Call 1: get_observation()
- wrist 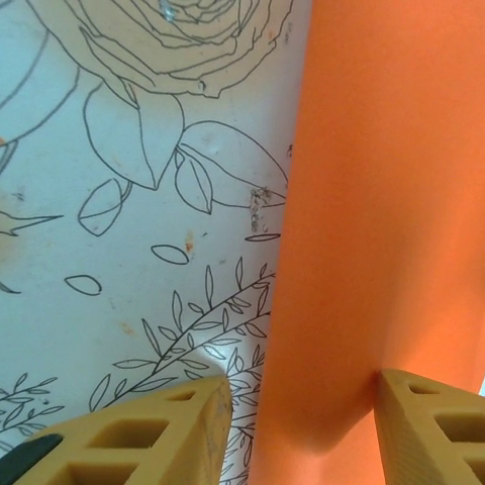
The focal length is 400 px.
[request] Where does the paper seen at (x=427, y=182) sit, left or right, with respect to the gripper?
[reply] Right
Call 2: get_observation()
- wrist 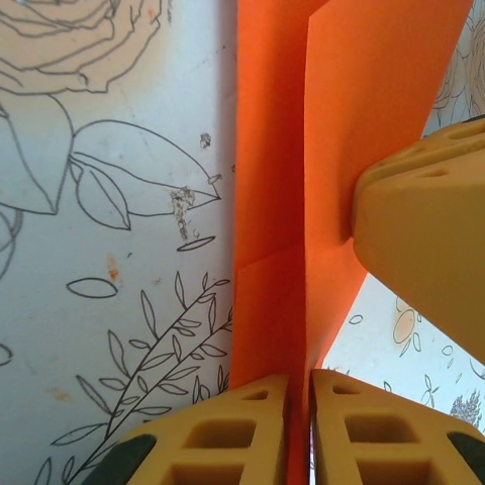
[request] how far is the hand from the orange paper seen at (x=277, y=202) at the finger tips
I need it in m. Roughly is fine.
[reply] 0.04 meters
